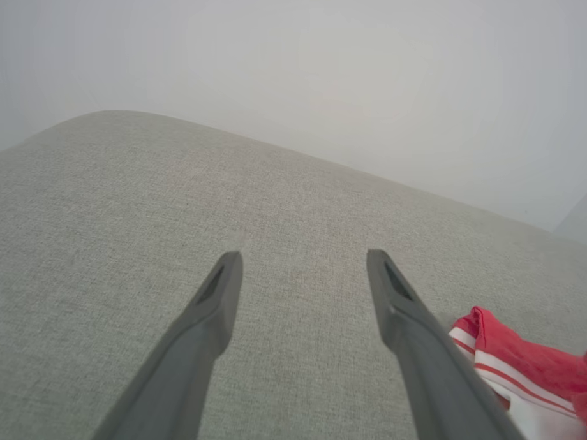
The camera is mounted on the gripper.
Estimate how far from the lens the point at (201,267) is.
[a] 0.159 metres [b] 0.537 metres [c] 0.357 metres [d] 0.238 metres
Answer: [d]
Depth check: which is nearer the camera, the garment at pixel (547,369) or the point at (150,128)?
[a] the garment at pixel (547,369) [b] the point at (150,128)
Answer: [a]
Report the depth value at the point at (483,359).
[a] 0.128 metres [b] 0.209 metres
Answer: [b]
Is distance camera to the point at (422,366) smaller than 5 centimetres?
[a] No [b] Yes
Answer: [a]
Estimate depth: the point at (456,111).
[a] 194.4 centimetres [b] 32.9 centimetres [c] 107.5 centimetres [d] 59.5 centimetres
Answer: [d]
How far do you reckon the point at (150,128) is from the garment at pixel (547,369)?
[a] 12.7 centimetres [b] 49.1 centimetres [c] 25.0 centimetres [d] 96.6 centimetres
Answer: [b]
